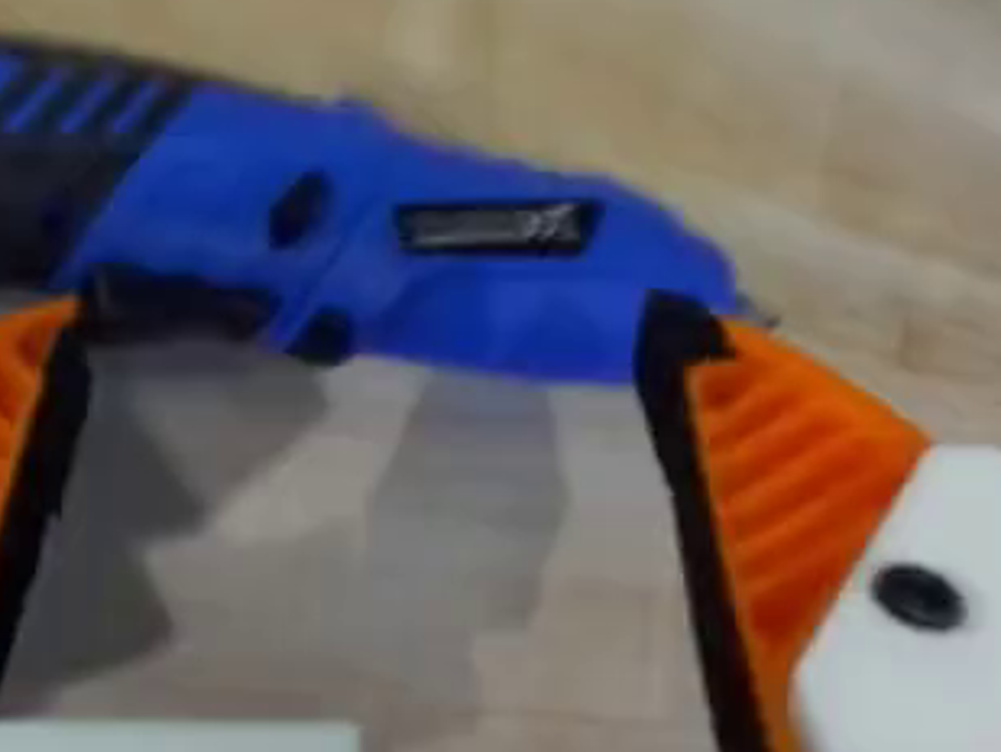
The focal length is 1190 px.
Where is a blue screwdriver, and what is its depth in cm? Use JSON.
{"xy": [208, 235], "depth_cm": 20.0}
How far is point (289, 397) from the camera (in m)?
0.252
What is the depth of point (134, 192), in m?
0.198
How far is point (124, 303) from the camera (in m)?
0.212
